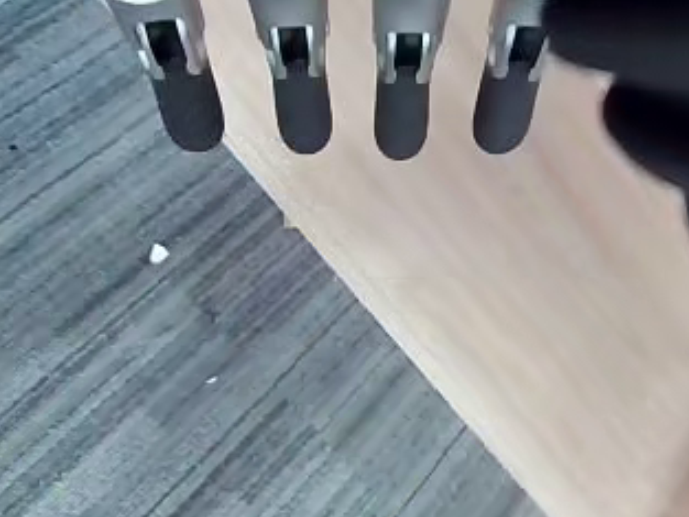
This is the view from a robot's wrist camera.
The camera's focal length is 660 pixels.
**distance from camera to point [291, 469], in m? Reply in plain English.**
The depth at point [291, 469] is 0.618 m.

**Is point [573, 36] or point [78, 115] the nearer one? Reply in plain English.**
Comparing how far point [573, 36] and point [78, 115] are from the camera, the nearer is point [573, 36].

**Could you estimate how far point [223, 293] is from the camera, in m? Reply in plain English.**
The camera sees point [223, 293] at a depth of 0.617 m.

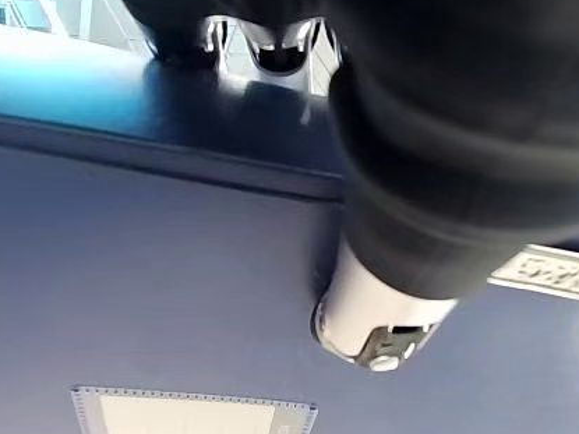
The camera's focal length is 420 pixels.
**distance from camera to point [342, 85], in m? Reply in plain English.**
The depth at point [342, 85] is 0.067 m.

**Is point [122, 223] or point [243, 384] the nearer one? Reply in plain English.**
Comparing how far point [122, 223] and point [243, 384] are from the camera, the nearer is point [122, 223].

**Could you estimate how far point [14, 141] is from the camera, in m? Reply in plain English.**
The camera sees point [14, 141] at a depth of 0.090 m.

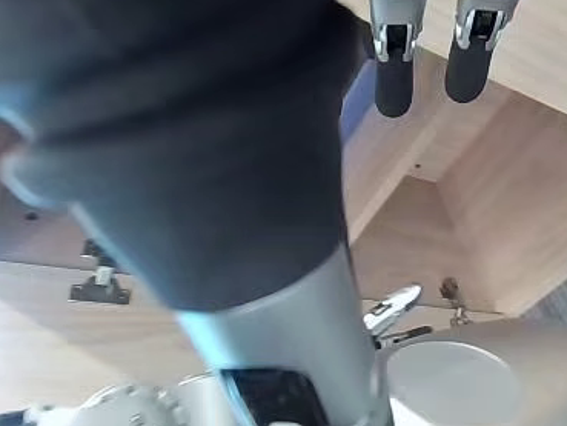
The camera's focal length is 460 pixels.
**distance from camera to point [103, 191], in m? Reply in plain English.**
The depth at point [103, 191] is 0.058 m.

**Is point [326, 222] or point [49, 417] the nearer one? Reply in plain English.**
Comparing how far point [326, 222] and point [49, 417] are from the camera, the nearer is point [326, 222].

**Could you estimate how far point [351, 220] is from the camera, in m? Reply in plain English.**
The camera sees point [351, 220] at a depth of 0.597 m.

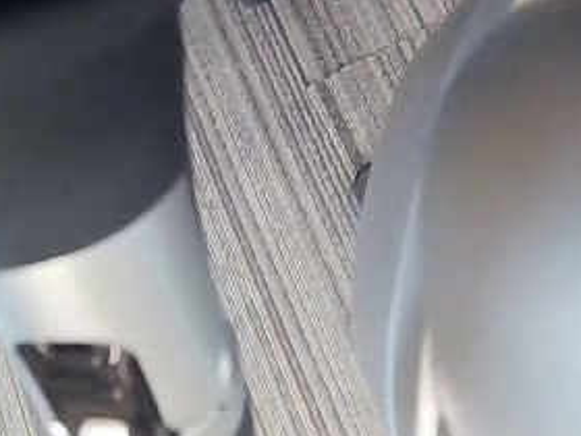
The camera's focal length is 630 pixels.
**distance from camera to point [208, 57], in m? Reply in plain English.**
The depth at point [208, 57] is 0.631 m.

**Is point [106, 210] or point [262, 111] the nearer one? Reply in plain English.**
Comparing how far point [106, 210] and point [262, 111] are from the camera, the nearer is point [106, 210].

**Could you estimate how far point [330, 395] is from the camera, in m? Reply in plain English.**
The camera sees point [330, 395] at a depth of 0.614 m.

